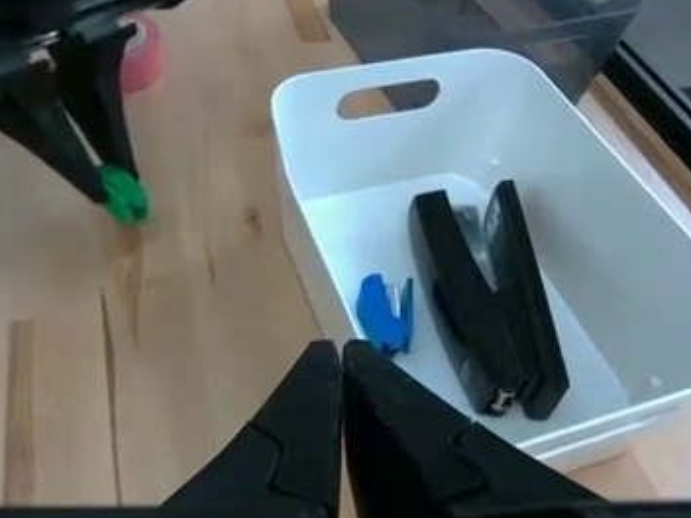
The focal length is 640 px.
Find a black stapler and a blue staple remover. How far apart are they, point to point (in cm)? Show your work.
Black stapler: at (478, 259), depth ≈ 30.9 cm
Blue staple remover: at (385, 310), depth ≈ 29.6 cm
Offset in the image plane ≈ 5.3 cm
Depth offset = 30.9 - 29.6 = 1.3 cm
Total distance = √(offset in the image plane² + depth offset²) = √(5.3² + 1.3²) = 5.5 cm
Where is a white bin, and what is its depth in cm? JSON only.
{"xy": [664, 336], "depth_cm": 26.8}
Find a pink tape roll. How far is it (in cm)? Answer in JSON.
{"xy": [146, 53], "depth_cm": 41.2}
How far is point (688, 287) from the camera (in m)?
0.252
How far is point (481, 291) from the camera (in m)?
0.287
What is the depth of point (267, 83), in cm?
43.2
